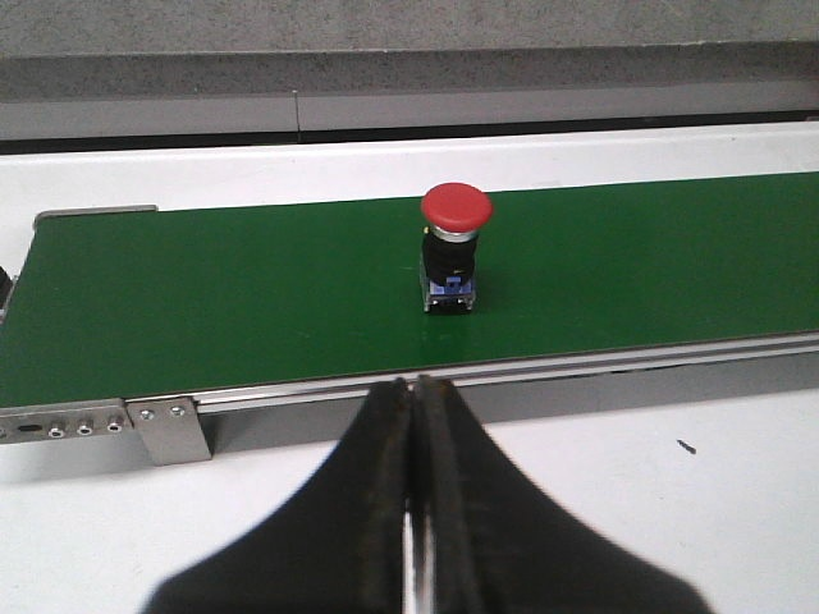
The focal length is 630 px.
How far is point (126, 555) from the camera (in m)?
0.342
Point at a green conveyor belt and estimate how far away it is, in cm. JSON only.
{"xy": [174, 301], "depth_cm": 37.7}
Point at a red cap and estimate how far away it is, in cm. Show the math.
Location: (456, 207)
Endpoints: (421, 207), (492, 207)
Apparent size = 492 - 421 = 71 px
Real size ~ 3.7 cm
Depth = focal length * real size / apparent size = 630 * 3.7 / 71 = 32.8 cm
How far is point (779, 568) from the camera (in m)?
0.355
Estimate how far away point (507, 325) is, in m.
0.377
